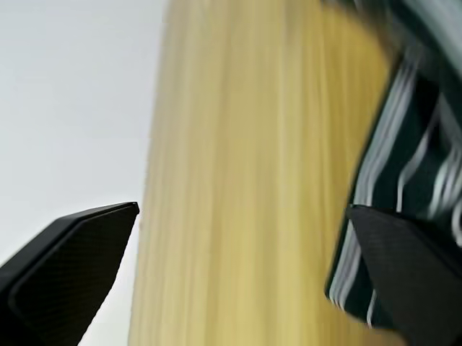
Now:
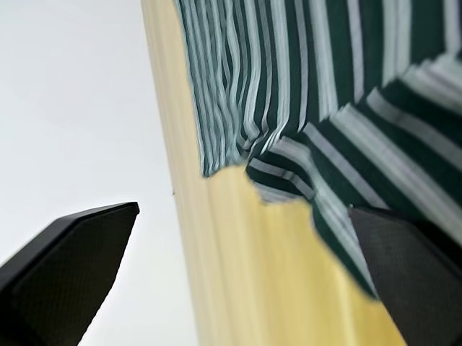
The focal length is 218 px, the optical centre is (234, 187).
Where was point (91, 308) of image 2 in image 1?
on the gripper
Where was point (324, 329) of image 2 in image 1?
out of view
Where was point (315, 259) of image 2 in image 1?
out of view
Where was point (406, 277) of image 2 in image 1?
on the gripper
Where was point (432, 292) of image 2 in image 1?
on the gripper
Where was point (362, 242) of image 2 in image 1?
on the gripper
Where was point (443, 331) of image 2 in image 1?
on the gripper
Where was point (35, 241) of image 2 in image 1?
on the gripper
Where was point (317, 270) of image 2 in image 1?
out of view
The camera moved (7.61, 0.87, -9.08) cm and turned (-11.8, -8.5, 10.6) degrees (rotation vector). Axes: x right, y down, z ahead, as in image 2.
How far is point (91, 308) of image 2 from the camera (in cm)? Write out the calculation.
In image 1: it moves with the camera, so can't triangulate
Depth by eye ≈ 6.7 cm
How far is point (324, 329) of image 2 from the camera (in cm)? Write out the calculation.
In image 1: out of view, so can't triangulate
Depth by eye ≈ 16.7 cm
